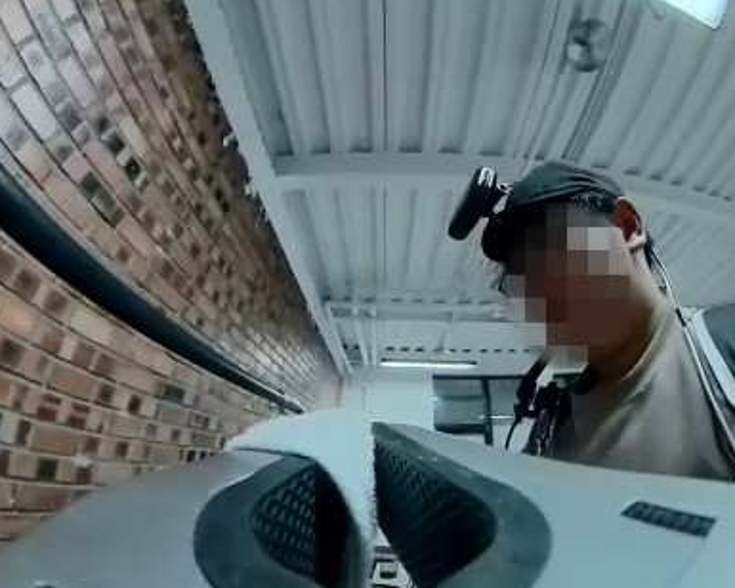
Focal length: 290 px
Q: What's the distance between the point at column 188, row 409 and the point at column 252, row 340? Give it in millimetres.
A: Approximately 511 millimeters.
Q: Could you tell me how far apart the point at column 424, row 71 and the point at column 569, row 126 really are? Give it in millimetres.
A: Approximately 869 millimeters.
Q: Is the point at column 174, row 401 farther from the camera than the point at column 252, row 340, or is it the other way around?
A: The point at column 252, row 340.
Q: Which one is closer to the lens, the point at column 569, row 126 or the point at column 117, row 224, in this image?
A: The point at column 117, row 224.
